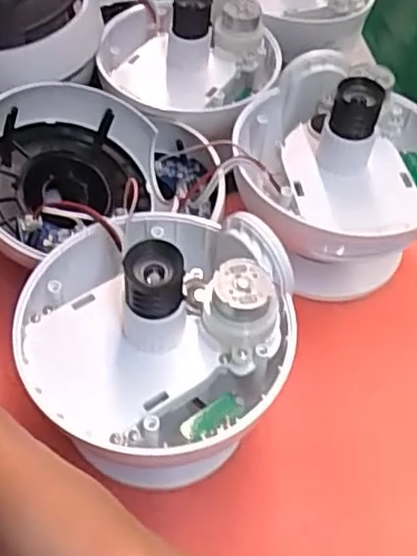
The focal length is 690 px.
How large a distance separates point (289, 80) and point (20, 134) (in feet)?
0.526

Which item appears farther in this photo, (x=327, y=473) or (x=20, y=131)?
(x=20, y=131)

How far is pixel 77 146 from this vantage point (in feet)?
1.333

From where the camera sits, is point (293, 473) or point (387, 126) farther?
point (387, 126)

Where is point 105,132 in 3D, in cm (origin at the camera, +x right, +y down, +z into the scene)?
(-6.3, -8.9, 40.8)

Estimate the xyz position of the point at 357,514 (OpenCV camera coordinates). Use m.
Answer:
(0.067, 0.106, 0.331)

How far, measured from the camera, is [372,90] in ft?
1.111

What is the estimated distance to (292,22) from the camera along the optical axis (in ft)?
1.515

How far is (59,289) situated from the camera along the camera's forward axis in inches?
11.97

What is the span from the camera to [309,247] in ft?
1.140

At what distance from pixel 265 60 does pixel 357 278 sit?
16.1 cm

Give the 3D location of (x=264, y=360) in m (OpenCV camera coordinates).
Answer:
(0.023, 0.034, 0.294)

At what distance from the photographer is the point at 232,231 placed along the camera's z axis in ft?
1.017

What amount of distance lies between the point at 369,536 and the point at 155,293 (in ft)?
0.506

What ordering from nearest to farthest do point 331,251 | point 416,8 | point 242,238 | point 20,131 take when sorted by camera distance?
point 242,238, point 331,251, point 20,131, point 416,8

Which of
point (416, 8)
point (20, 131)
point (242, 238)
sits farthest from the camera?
point (416, 8)

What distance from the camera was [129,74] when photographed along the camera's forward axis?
1.415 feet

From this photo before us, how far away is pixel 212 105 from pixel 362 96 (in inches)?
3.91

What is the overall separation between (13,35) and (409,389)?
287 millimetres

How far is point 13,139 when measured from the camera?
38.9 cm

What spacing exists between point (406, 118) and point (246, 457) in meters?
0.203

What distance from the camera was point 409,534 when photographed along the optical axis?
331mm

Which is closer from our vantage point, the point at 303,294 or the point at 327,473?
the point at 327,473
